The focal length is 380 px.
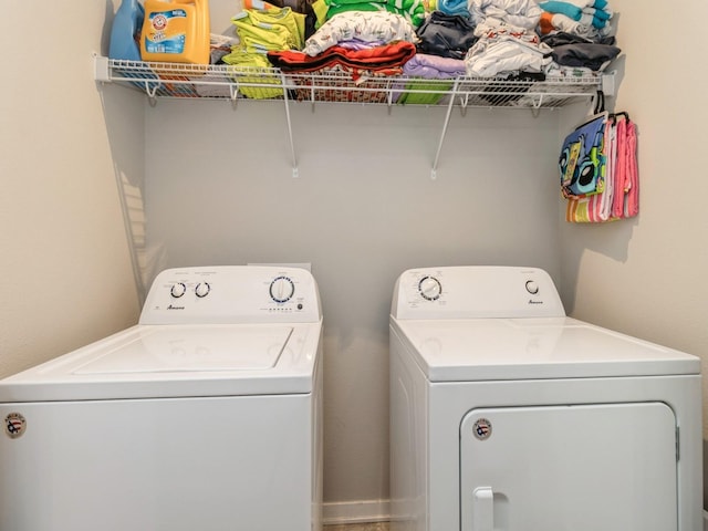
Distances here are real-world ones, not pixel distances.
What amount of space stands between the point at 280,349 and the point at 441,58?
1.19 metres

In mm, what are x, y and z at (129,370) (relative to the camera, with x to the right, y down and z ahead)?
(-512, 239, 860)

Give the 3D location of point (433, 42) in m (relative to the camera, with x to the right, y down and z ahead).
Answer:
(0.30, -0.85, 1.43)

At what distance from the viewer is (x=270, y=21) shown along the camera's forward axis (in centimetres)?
142

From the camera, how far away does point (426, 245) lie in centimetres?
180

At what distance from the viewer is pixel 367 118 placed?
1.76 meters

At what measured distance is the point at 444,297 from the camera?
1507 millimetres

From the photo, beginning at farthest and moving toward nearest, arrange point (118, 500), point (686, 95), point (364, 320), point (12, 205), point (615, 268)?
point (364, 320)
point (615, 268)
point (686, 95)
point (12, 205)
point (118, 500)

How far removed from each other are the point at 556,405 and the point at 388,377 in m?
0.95

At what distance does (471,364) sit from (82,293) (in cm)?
124

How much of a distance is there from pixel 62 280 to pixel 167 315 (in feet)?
1.16

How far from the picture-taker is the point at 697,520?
0.94 metres

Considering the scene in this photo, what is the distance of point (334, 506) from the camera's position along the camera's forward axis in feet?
5.79

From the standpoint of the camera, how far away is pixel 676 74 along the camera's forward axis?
1.20 meters

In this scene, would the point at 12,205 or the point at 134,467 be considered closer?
the point at 134,467

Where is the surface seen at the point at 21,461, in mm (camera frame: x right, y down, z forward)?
(-678, 401, 769)

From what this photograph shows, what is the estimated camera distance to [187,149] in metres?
1.72

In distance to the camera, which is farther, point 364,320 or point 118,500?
point 364,320

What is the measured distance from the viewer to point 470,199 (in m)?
1.82

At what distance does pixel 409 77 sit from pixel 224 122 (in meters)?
0.86

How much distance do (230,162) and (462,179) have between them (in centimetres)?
110

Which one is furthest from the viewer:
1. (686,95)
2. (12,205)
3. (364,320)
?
(364,320)
